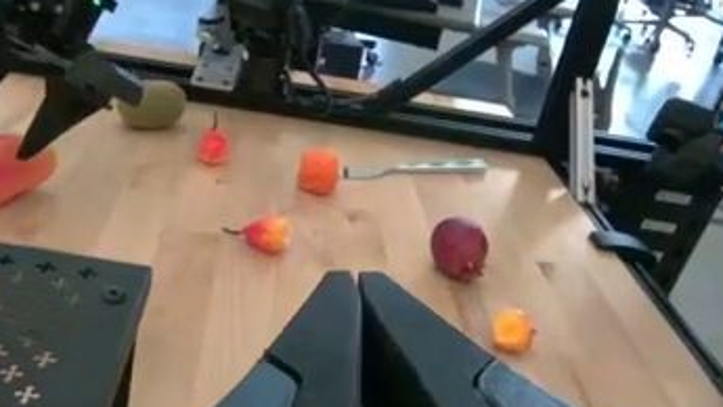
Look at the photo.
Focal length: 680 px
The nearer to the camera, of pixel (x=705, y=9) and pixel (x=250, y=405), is pixel (x=250, y=405).
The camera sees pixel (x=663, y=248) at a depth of 92.2 centimetres.
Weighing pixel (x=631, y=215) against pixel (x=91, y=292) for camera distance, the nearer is pixel (x=91, y=292).
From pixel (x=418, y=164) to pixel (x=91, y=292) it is 53.2 centimetres.
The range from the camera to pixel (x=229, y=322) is 46.2 centimetres.
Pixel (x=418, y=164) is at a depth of 74.9 centimetres.
